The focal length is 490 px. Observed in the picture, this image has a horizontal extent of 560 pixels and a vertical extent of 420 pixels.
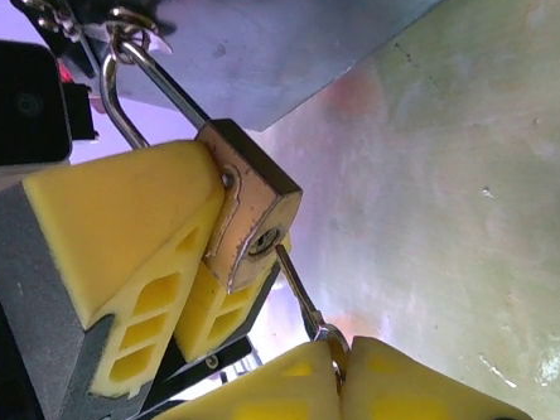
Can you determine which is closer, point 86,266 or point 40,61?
point 86,266

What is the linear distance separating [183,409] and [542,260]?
0.287ft

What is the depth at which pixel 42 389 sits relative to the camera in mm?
116

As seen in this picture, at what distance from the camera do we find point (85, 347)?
0.337 feet

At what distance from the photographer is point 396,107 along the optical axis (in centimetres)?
18.5

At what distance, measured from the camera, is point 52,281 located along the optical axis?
104 millimetres

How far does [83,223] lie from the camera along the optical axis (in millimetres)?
101

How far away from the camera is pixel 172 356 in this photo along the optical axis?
0.490 ft

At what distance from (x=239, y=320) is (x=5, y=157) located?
91 mm

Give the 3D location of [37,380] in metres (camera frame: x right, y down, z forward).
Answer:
(-0.053, 0.037, 0.117)

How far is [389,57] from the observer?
0.192 m

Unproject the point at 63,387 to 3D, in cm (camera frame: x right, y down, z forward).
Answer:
(-4.5, 3.7, 11.0)

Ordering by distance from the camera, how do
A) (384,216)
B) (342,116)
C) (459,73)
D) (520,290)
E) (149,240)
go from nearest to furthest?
1. (149,240)
2. (520,290)
3. (459,73)
4. (384,216)
5. (342,116)

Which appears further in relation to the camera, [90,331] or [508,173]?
[508,173]

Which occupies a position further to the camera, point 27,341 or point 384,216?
point 384,216

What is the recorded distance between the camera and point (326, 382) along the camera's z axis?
0.076 m

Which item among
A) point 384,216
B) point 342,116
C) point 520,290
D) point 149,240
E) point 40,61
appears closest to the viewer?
point 149,240

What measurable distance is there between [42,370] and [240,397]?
61 mm

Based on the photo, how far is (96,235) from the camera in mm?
101

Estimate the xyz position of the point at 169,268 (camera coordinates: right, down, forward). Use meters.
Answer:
(-0.023, 0.012, 0.106)

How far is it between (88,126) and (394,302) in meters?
0.134
